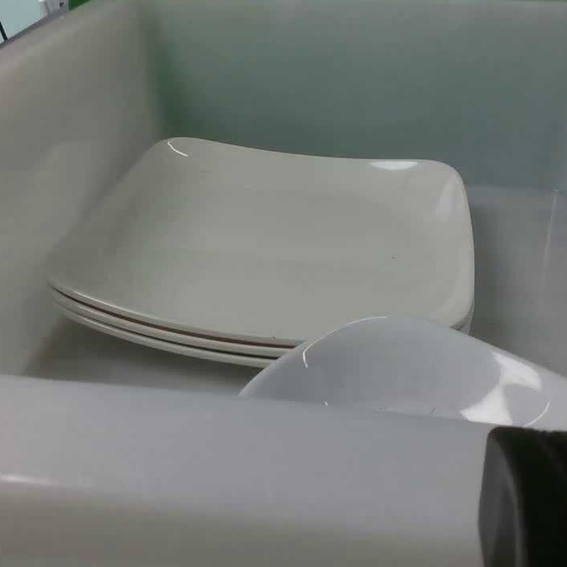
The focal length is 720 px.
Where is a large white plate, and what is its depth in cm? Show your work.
Position in the image: (257, 246)
Endpoints: (78, 227), (474, 264)
Size in the image = sqrt((474 - 78)^2 + (264 - 227)^2) = 398 px
Real size ≈ 23.5 cm
Distance = focal length * real size / size in the image = 720 * 23.5 / 398 = 42.5 cm
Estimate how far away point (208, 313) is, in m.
0.39
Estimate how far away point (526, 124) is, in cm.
55.8
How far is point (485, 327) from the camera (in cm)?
41.7
